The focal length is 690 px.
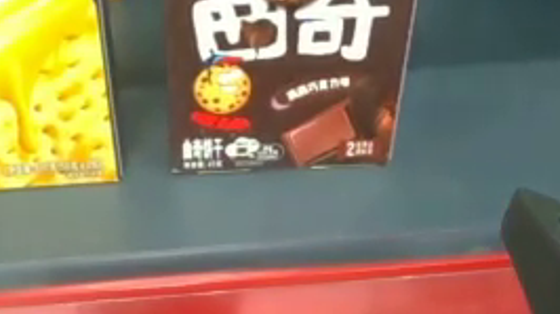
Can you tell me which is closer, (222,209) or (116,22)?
(222,209)

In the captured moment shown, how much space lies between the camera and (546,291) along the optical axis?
0.385 feet

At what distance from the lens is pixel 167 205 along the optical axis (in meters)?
0.27

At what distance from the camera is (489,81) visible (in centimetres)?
36.8

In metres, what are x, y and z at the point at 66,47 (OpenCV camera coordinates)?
(-0.075, -0.038, 0.240)

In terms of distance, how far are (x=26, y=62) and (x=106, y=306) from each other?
0.09 meters

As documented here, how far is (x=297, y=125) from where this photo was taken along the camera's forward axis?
0.911ft

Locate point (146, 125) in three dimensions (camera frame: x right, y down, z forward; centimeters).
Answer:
(-6.1, -1.5, 31.4)

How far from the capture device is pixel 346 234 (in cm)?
25.3

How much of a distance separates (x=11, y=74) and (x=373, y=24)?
130 mm

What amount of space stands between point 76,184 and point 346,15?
12.1cm

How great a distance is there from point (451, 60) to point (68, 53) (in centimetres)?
21.8

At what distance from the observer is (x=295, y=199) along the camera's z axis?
0.890 ft

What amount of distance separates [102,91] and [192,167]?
5.0 centimetres

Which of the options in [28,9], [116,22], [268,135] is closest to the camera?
[28,9]

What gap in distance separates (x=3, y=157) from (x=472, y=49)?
10.14 inches

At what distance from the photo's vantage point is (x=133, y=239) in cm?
24.5

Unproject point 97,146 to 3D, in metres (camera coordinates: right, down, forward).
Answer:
(-0.071, -0.005, 0.265)

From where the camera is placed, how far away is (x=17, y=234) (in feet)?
0.80

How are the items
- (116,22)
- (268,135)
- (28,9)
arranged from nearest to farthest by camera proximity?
(28,9) < (268,135) < (116,22)

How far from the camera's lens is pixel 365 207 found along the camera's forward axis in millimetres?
269

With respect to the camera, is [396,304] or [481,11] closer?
[396,304]
